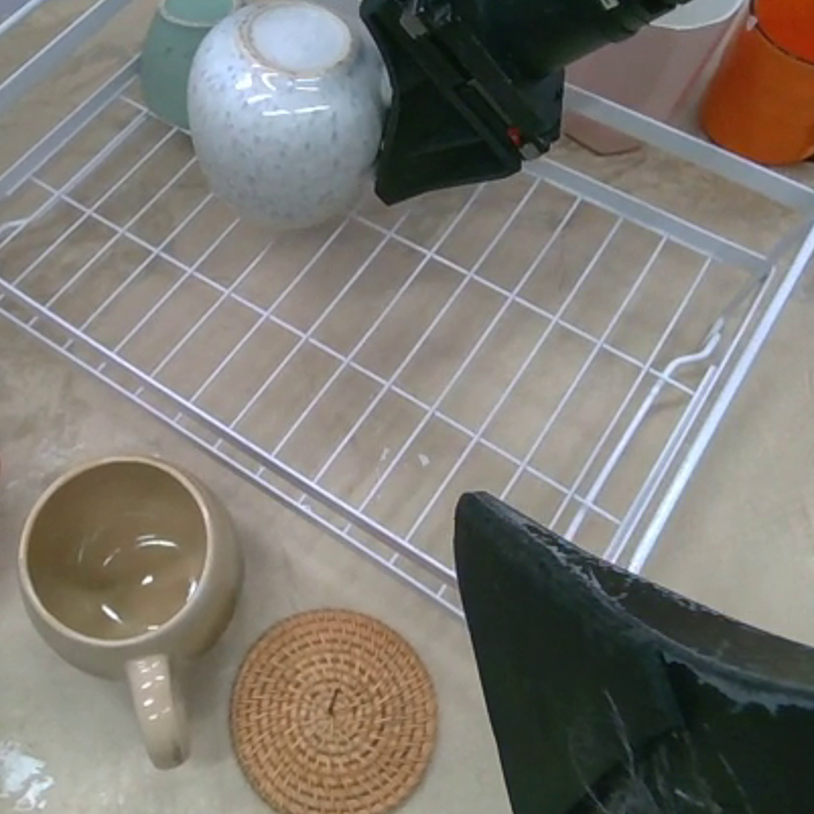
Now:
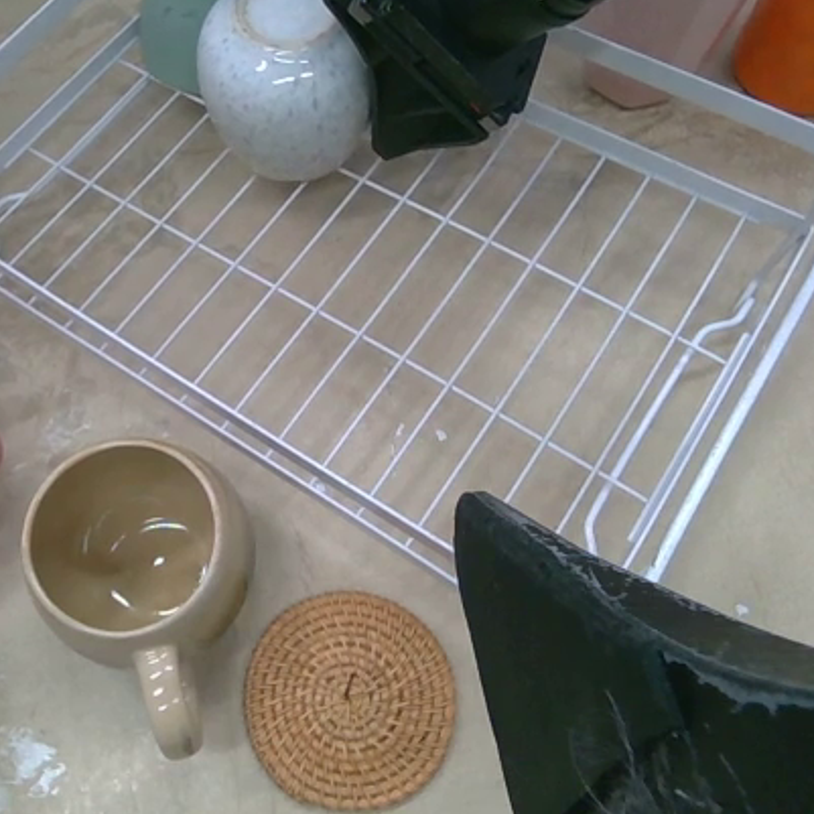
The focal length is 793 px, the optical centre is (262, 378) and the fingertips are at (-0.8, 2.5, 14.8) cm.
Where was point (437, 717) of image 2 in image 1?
[418, 732]
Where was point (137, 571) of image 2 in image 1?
[126, 588]
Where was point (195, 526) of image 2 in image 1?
[186, 542]
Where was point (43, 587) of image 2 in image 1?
[38, 596]
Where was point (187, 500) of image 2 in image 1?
[179, 516]
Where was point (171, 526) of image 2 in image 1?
[162, 543]
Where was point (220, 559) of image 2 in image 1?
[211, 571]
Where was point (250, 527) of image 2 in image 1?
[239, 545]
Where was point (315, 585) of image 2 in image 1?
[301, 603]
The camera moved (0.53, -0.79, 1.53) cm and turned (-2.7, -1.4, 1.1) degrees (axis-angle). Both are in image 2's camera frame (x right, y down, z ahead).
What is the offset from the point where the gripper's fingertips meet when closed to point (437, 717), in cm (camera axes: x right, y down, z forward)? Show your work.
Match in image 1: (418, 732)
Lens distortion: small
With the camera's turn undone = (418, 732) rotated by (2.7, 1.4, -1.1) degrees = (441, 687)
Disparity in y = 687 - 717 = -30 px
Pixels from centre = 687 - 378 = 309 px
Depth = (focal length · move down - pixels from centre · move ahead) / disparity = (793 · (-0.79) - 309 · 1.53) / (-30) = (-626.47 - 472.77) / (-30) = -1099.24 / (-30) = 36.6 cm
Right of the camera = (x - centre x) · depth / focal length = (437 - 262) · 36.6 / 793 = 8.1 cm
Down from the camera = (y - centre y) · depth / focal length = (717 - 378) · 36.6 / 793 = 15.6 cm
From the fingertips = (right, down, depth) - fingertips = (8.1, 15.6, 36.6) - (-0.8, 2.5, 14.8) = (8.9, 13.1, 21.8) cm
Between the fingers? no
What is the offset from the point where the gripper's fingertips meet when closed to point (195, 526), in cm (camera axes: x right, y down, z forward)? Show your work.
Match in image 1: (186, 542)
Lens distortion: small
With the camera's turn undone = (186, 542) rotated by (2.7, 1.4, -1.1) degrees = (209, 504)
Disparity in y = 504 - 526 = -22 px
Pixels from centre = 504 - 378 = 126 px
Depth = (focal length · move down - pixels from centre · move ahead) / disparity = (793 · (-0.79) - 126 · 1.53) / (-22) = (-626.47 - 192.78) / (-22) = -819.25 / (-22) = 37.2 cm
Right of the camera = (x - centre x) · depth / focal length = (195 - 262) · 37.2 / 793 = -3.1 cm
Down from the camera = (y - centre y) · depth / focal length = (526 - 378) · 37.2 / 793 = 6.9 cm
From the fingertips = (right, down, depth) - fingertips = (-3.1, 6.9, 37.2) - (-0.8, 2.5, 14.8) = (-2.3, 4.4, 22.4) cm
Between the fingers? no
